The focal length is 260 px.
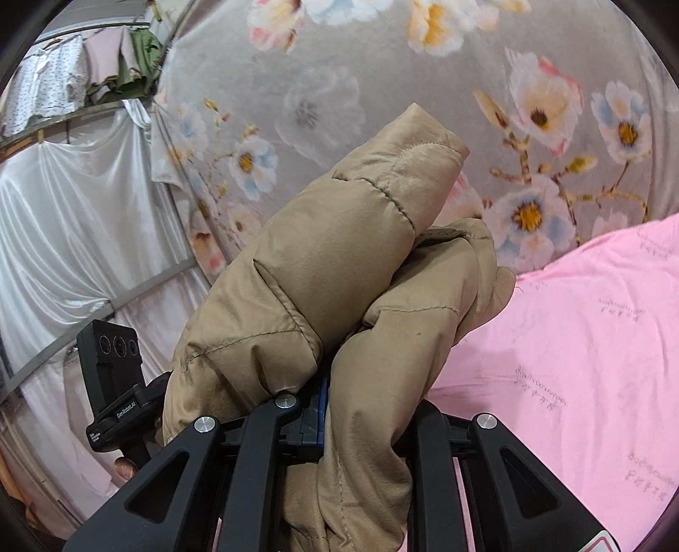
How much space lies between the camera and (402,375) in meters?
0.073

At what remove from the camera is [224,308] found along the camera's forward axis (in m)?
0.091

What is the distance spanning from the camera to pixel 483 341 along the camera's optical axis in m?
0.407

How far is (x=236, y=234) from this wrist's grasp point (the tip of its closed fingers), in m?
0.752

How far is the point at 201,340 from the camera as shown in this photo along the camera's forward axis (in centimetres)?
8.3

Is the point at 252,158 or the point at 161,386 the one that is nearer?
the point at 161,386

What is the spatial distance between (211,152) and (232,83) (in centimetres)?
22.0

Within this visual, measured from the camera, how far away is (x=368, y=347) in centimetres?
8.3

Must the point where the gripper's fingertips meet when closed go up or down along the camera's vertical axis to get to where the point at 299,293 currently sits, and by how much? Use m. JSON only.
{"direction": "up", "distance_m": 0.034}

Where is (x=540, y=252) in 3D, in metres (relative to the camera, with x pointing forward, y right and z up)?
(0.439, 0.421, 0.069)

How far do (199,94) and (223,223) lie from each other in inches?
16.58

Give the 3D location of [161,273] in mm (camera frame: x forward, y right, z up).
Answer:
(680, -556, 37)

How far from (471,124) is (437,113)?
6.3 cm

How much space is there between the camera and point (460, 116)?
35.3cm

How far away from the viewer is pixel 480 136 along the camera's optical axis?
361 mm

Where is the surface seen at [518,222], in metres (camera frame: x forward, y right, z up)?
(0.424, 0.351, 0.123)

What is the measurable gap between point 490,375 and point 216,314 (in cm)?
39.5

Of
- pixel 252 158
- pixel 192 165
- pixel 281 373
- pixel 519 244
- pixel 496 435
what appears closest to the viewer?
pixel 496 435

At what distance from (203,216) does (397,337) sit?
88.9 centimetres

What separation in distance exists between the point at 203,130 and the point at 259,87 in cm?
24.4

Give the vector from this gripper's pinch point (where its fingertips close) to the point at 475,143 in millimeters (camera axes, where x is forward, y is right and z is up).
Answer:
(243, 236, 287)

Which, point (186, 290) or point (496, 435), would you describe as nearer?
point (496, 435)

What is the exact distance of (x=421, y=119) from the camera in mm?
103

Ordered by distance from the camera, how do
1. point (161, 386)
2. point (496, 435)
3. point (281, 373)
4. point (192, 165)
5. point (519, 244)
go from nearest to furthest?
point (496, 435), point (281, 373), point (161, 386), point (519, 244), point (192, 165)

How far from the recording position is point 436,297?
0.089 metres

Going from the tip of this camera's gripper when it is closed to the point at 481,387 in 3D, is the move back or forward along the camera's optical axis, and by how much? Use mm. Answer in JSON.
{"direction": "forward", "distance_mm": 206}

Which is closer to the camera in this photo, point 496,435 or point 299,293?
point 496,435
